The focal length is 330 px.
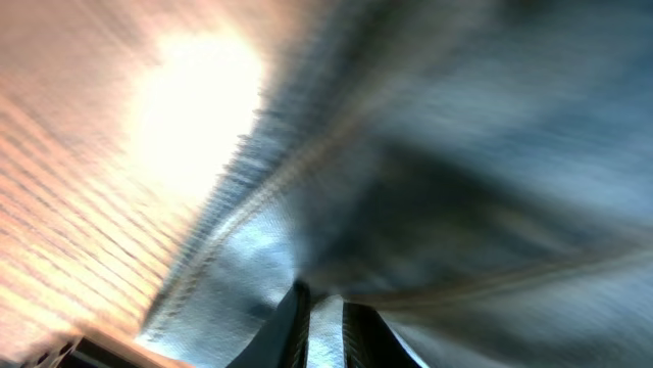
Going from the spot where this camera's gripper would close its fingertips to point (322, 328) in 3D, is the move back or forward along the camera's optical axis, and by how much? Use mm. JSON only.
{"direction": "forward", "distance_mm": 19}

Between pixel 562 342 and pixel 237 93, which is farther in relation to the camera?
pixel 562 342

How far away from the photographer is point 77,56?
0.217 feet

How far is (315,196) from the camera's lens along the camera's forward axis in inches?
3.20

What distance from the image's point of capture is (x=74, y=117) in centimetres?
7.5

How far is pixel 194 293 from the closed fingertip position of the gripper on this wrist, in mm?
46

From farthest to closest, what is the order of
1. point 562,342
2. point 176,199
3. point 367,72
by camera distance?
1. point 562,342
2. point 176,199
3. point 367,72

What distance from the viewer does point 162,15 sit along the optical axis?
6.0 cm

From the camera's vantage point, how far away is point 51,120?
0.07 m

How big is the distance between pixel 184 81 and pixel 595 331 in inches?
5.35

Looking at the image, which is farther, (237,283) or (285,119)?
(237,283)

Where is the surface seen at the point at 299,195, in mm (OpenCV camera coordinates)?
(-7, 3, 82)

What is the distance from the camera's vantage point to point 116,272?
10.7cm

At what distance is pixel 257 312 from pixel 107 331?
2.70 inches

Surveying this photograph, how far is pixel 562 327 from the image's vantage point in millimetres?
102

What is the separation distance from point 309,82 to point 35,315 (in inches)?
5.76

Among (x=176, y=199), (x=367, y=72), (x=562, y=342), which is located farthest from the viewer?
(x=562, y=342)

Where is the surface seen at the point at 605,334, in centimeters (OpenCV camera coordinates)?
(8.7, 4.7, 10.3)

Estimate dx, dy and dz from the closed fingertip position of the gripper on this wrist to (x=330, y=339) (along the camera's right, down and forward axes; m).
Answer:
(0.002, 0.022, 0.023)

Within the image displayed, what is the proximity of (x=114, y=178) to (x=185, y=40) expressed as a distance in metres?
0.04

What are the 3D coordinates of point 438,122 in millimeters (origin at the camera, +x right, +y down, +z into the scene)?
(22, -13, 67)

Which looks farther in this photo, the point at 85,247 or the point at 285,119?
the point at 85,247

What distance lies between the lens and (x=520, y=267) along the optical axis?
0.09m

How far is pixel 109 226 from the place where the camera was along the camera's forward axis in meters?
0.10

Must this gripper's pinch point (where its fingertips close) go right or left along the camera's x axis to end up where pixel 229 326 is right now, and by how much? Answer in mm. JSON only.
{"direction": "left", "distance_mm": 35}

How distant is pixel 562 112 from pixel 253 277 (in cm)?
8.9

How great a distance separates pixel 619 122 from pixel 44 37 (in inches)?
4.48
